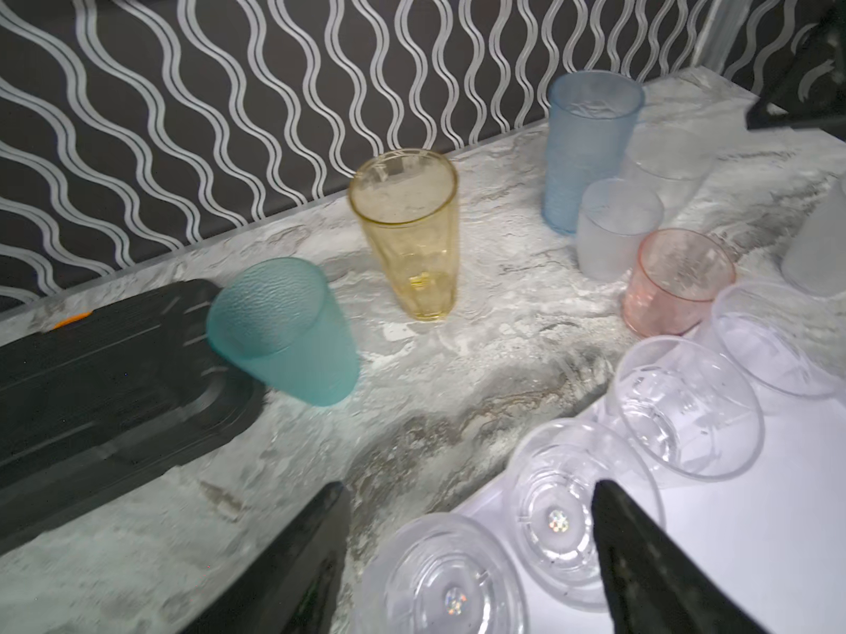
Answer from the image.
Operator: To reach the teal tumbler near column 285, row 285 starting at the frosted white tumbler near column 605, row 258, which would be the wrong way to move in the image, left or right?
Robot: Right
Operator: If the teal tumbler near column 285, row 285 is towed to the left on screen, is it being pulled toward the frosted white tumbler near column 605, row 258?
Robot: No
